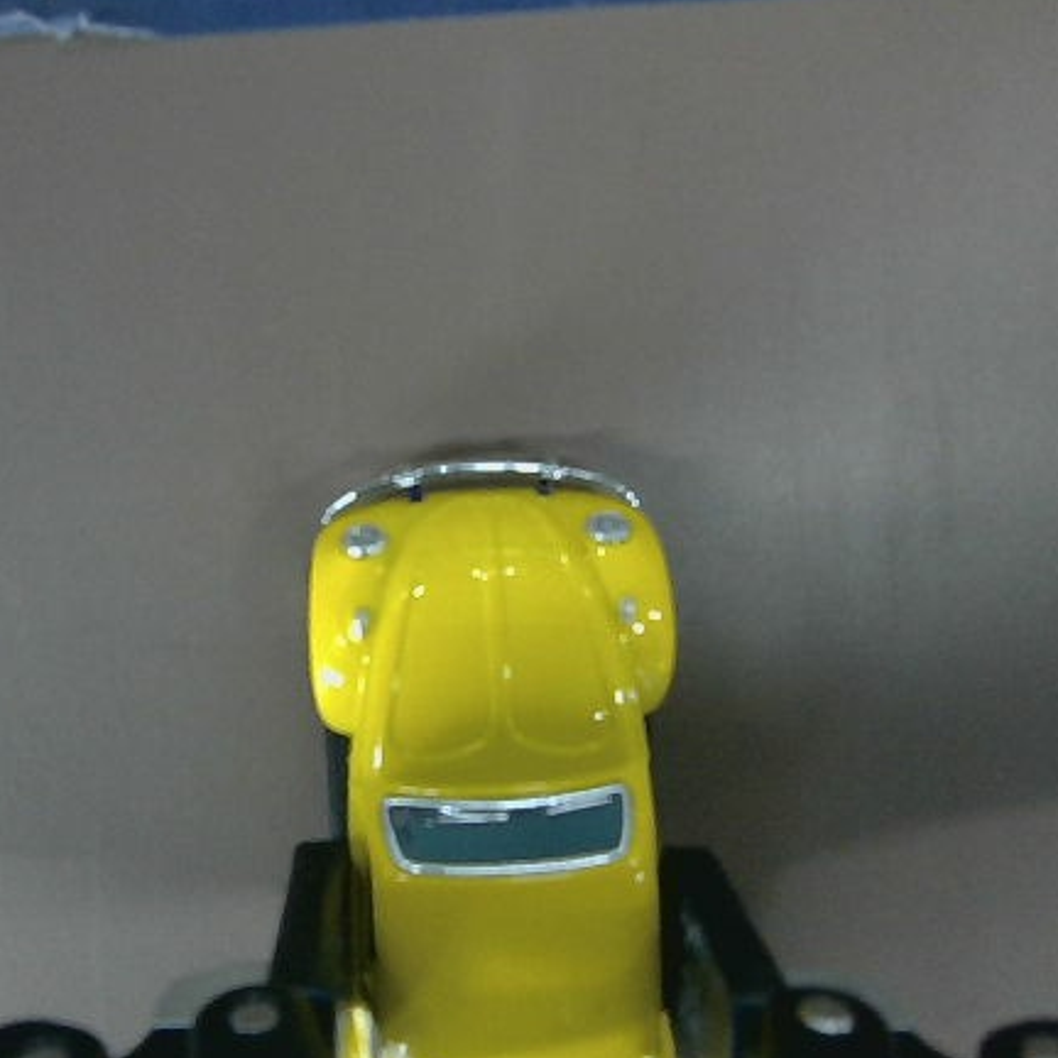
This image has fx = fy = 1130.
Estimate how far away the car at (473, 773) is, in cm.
13.5
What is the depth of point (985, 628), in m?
0.171
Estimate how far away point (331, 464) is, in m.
0.164
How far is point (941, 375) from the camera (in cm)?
16.6
